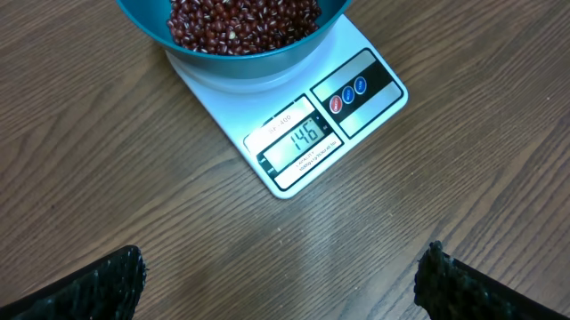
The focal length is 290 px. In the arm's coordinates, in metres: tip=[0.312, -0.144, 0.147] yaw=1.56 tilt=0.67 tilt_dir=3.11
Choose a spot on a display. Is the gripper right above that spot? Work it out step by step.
Display: at (304, 139)
Spot straight below the gripper: (282, 239)
Offset right in the image ≈ 0.018 m
Offset up in the image ≈ 0.084 m
Image right, in the arm's axes = (cos(yaw), sin(yaw)) = (cos(1.56), sin(1.56)) = (0.011, 1.000)
Image up, in the arm's axes = (-sin(yaw), cos(yaw)) = (-1.000, 0.011)
Move = offset right × image right + offset up × image up = 0.018 × (0.011, 1.000) + 0.084 × (-1.000, 0.011) = (-0.084, 0.019) m
Target = tip + move = (0.312, -0.144) + (-0.084, 0.019) = (0.228, -0.125) m
Distance to move = √((-0.084)² + 0.019²) = 0.086 m
Lined up (within 0.02 m)? 0.086 ≥ 0.02, so no
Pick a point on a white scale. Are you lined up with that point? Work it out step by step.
White scale: at (355, 53)
Spot straight below the gripper: (282, 239)
Offset right in the image ≈ 0.063 m
Offset up in the image ≈ 0.163 m
Image right, in the arm's axes = (cos(yaw), sin(yaw)) = (cos(1.56), sin(1.56)) = (0.011, 1.000)
Image up, in the arm's axes = (-sin(yaw), cos(yaw)) = (-1.000, 0.011)
Move = offset right × image right + offset up × image up = 0.063 × (0.011, 1.000) + 0.163 × (-1.000, 0.011) = (-0.162, 0.065) m
Target = tip + move = (0.312, -0.144) + (-0.162, 0.065) = (0.150, -0.079) m
Distance to move = √((-0.162)² + 0.065²) = 0.175 m
Lined up (within 0.02 m)? 0.175 ≥ 0.02, so no
